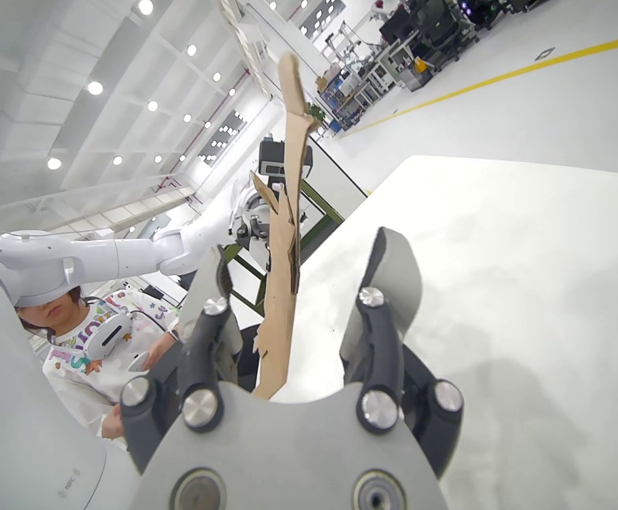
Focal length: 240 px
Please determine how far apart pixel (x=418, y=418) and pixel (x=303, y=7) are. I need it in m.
Best guess: 6.705 m.

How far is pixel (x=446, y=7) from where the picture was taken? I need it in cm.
The camera is 172.4 cm from pixel (x=446, y=7).

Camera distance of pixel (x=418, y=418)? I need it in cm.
Estimated at 6.5 cm.

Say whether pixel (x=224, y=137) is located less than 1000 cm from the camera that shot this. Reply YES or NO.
YES.

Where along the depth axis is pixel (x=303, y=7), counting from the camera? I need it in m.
I'd estimate 4.351 m.

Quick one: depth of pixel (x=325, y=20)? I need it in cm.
The camera is 441.1 cm from pixel (x=325, y=20).

